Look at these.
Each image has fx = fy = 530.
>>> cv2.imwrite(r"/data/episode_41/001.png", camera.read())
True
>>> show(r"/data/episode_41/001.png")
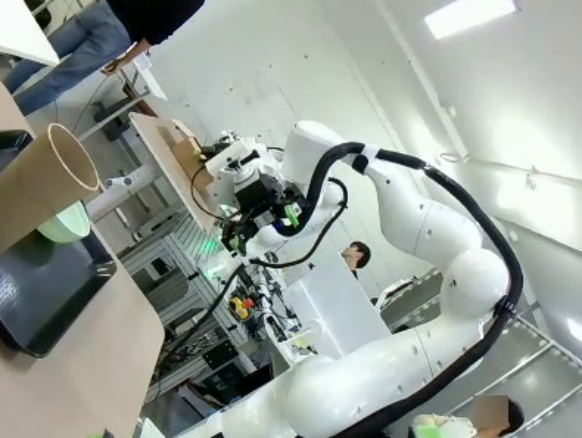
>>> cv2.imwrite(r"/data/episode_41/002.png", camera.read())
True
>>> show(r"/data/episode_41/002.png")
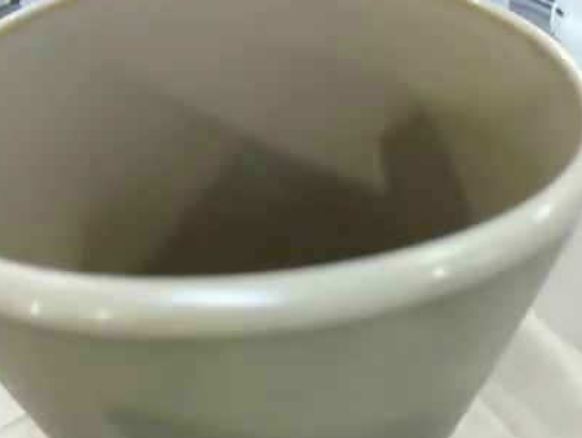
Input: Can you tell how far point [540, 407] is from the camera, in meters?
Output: 0.21
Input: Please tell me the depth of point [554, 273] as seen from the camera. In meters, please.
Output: 0.27
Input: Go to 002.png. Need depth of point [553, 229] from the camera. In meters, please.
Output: 0.05
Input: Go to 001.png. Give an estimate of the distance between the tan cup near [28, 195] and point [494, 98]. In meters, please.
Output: 3.56
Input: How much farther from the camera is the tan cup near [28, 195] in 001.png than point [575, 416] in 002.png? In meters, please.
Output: 0.31
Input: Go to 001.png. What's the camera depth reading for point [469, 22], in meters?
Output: 3.28
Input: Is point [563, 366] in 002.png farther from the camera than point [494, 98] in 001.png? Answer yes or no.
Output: no
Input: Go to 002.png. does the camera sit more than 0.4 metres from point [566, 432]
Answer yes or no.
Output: no
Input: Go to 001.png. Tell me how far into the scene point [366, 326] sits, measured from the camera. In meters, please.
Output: 2.58
